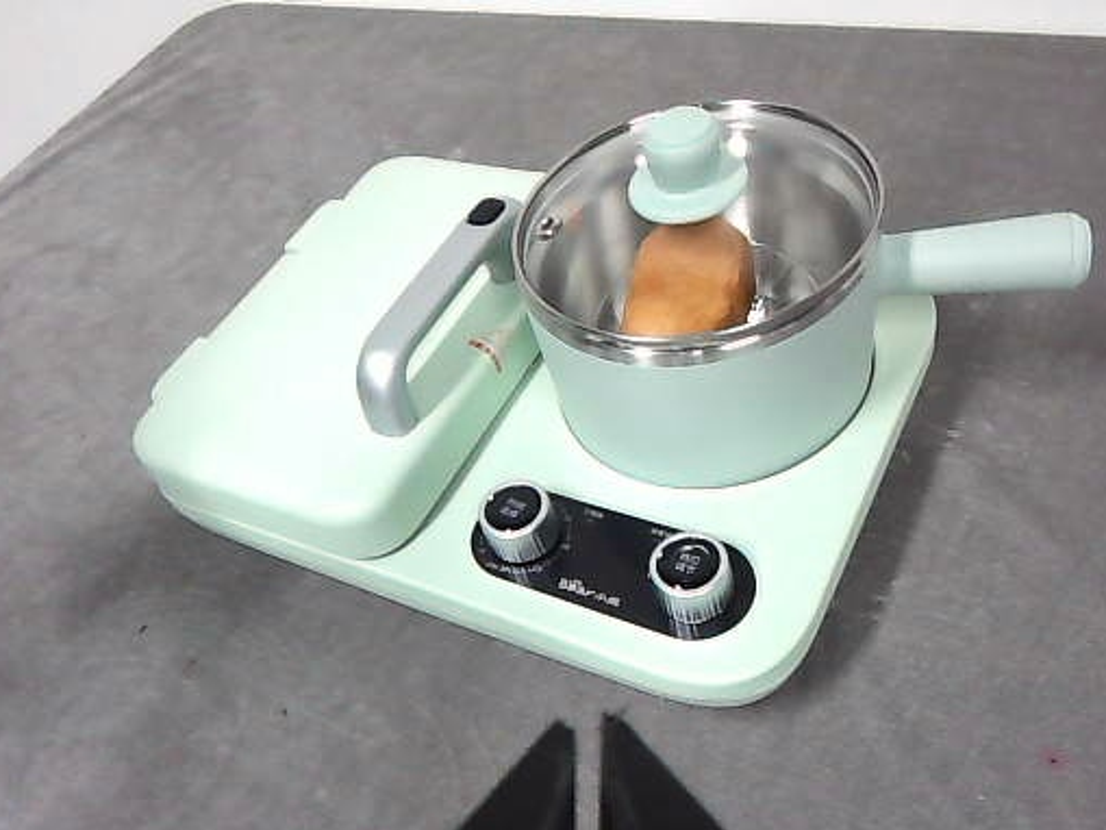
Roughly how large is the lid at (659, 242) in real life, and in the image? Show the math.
Real size ≈ 15.3 cm
Endpoints: (521, 277), (881, 187)
Apparent size = √((881 − 521)² + (277 − 187)²) = 371 px
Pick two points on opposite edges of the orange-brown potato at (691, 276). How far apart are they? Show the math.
Real size ≈ 5.2 cm
Endpoints: (632, 283), (753, 270)
Apparent size = √((753 − 632)² + (283 − 270)²) = 122 px
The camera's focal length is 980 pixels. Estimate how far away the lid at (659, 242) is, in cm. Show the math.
Distance = focal length × real size / apparent size = 980 × 15.3 / 371 = 40.4 cm
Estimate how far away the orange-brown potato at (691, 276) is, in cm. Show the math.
Distance = focal length × real size / apparent size = 980 × 5.2 / 122 = 41.8 cm
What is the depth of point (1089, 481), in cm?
46.4
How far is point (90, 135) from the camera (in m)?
0.889
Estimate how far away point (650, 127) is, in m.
0.387
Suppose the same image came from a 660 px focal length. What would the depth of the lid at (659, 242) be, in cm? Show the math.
Distance = focal length × real size / apparent size = 660 × 15.3 / 371 = 27.2 cm
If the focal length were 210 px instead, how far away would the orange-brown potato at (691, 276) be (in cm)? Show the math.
Distance = focal length × real size / apparent size = 210 × 5.2 / 122 = 9.0 cm
